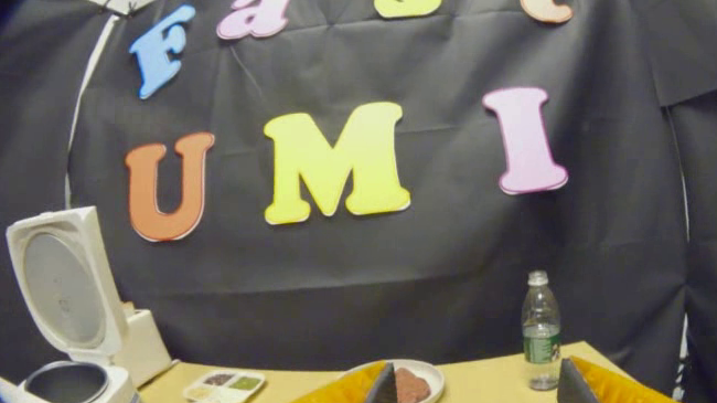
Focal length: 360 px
### What's the straight distance from the spot at pixel (x=314, y=248) over to the spot at pixel (x=403, y=38)? Measure in millimetres.
640

### Is it the spot at pixel (x=403, y=38) or the spot at pixel (x=643, y=246) that's farther from the camera?
spot at pixel (x=403, y=38)

### If you measured from the camera, how much farther would the spot at pixel (x=314, y=248) be than the spot at pixel (x=619, y=385)? Measure in millimetres.
728

### How far is the spot at pixel (x=278, y=266) from me, looking through this camera? Measure in millimetres.
813

### How far from the camera would you say the spot at pixel (x=578, y=52) is? Measure in millimetres.
720

### From the camera's point of view, is the spot at pixel (x=336, y=62) more than 400 mm away? Reply YES or NO.
YES

